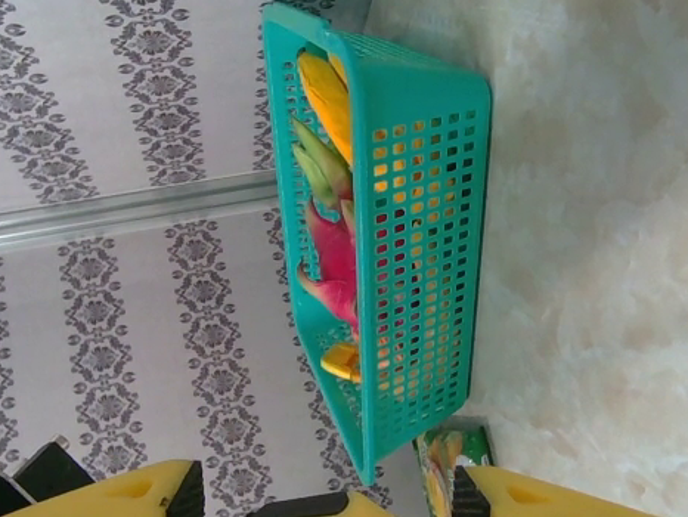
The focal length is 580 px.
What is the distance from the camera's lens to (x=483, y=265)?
0.430 meters

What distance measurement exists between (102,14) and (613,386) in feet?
1.555

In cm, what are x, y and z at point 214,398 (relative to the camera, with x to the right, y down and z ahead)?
(-15.7, 17.0, 69.9)

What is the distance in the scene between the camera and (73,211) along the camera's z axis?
28.77 inches

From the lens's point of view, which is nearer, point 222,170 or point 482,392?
point 482,392

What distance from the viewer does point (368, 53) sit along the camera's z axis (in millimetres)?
361

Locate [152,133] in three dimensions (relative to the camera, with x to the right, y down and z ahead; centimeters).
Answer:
(-21.4, -14.0, 64.9)

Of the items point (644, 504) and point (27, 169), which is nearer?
point (644, 504)

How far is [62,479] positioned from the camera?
14.7cm

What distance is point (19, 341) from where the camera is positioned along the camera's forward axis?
0.684 m

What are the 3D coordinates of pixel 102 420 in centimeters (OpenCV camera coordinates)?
(-28.3, 18.9, 66.8)

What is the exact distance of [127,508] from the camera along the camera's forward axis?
72 millimetres

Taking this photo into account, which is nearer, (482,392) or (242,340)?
(482,392)

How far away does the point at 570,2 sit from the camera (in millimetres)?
293

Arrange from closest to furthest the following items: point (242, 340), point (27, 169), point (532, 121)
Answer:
1. point (532, 121)
2. point (27, 169)
3. point (242, 340)

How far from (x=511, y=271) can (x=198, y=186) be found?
494 mm

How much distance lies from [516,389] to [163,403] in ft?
1.446

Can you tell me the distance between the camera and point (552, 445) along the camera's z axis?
384 mm

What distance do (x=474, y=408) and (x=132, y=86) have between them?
1.455 feet

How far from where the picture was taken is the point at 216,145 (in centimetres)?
70.2

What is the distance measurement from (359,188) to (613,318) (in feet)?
0.502

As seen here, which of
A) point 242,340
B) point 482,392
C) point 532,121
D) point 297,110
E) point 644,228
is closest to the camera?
point 644,228

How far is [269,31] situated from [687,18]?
14.16 inches
